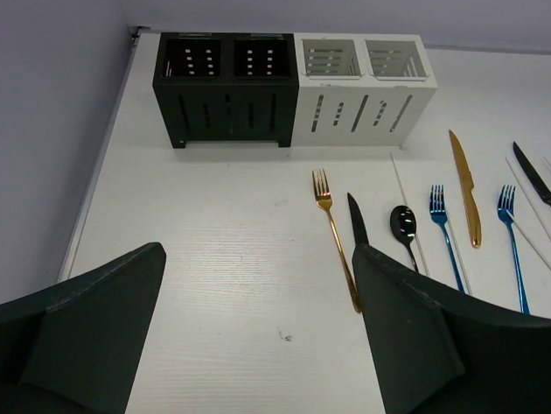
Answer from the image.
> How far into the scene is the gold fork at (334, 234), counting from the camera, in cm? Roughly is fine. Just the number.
48
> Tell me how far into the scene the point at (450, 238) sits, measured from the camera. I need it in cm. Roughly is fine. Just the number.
49
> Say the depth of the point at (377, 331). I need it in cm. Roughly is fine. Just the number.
12
